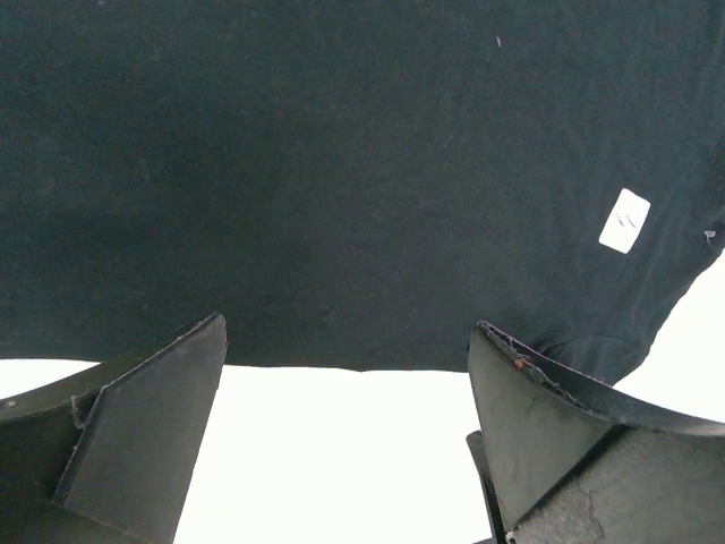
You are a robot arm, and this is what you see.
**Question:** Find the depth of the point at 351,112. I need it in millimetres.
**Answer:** Depth: 233 mm.

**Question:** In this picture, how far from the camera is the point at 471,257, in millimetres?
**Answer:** Depth: 313 mm.

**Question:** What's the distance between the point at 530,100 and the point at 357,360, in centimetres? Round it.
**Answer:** Straight line: 21 cm.

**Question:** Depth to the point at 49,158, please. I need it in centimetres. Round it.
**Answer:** Looks like 18 cm.

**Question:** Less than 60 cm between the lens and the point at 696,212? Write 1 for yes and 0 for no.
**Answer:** 1

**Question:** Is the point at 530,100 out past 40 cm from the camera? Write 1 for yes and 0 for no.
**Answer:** 0

